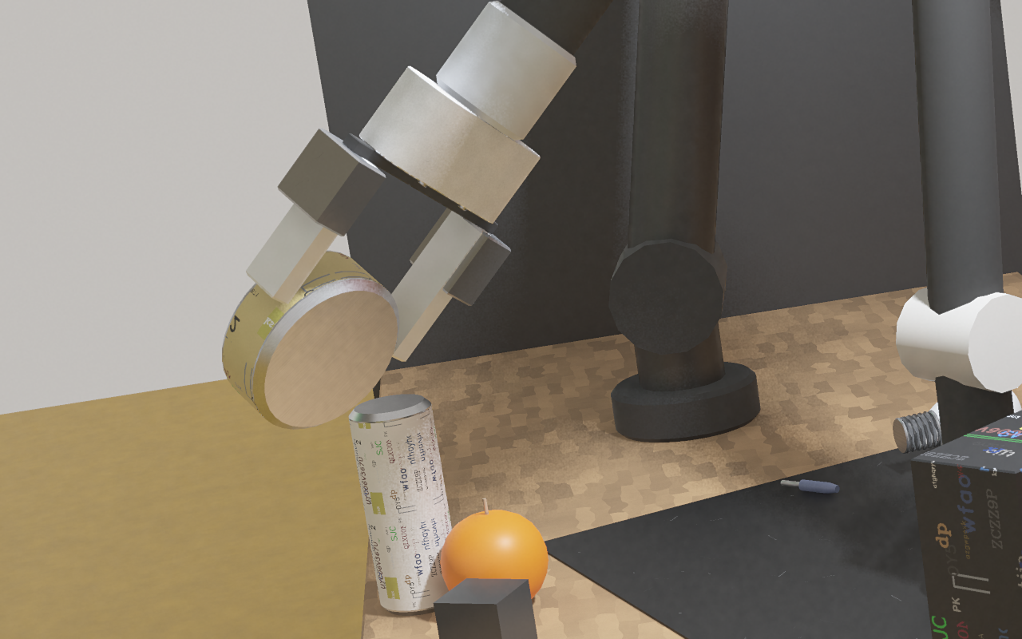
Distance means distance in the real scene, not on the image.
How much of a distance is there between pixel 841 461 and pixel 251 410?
13.101 feet

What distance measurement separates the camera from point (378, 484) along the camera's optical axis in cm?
152.2

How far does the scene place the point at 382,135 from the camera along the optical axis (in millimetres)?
1119

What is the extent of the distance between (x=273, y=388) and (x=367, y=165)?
0.119 m

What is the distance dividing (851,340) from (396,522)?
679 millimetres

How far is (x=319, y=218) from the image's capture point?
1103 mm

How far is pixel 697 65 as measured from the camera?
71.21 inches

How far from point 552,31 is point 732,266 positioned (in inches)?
44.41

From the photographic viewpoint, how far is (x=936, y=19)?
1.346 meters

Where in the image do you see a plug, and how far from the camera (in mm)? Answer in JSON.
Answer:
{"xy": [813, 486], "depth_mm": 1660}

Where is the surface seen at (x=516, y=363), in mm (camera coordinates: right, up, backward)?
(5, -40, -2195)

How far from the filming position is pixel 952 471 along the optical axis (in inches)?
44.64

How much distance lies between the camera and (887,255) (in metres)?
2.244

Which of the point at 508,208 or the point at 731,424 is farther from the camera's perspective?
the point at 508,208

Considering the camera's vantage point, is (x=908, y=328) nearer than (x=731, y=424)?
Yes

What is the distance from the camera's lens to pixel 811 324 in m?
2.169

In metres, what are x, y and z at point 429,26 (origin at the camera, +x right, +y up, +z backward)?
(-0.074, 0.264, -2.186)

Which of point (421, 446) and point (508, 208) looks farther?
point (508, 208)
